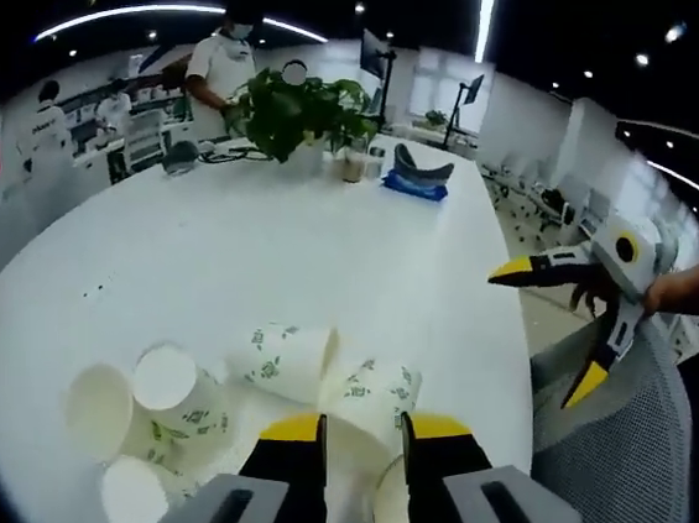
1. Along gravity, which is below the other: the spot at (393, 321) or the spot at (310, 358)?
spot at (393, 321)
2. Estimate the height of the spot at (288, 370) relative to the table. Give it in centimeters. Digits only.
6.0
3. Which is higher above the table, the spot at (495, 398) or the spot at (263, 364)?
spot at (263, 364)
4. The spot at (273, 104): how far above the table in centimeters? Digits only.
20.2
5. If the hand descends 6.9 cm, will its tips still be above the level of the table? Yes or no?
Yes
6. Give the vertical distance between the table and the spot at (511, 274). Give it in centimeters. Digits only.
11.0
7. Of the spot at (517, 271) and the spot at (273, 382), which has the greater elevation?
spot at (517, 271)
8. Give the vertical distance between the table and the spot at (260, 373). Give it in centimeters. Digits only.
5.0
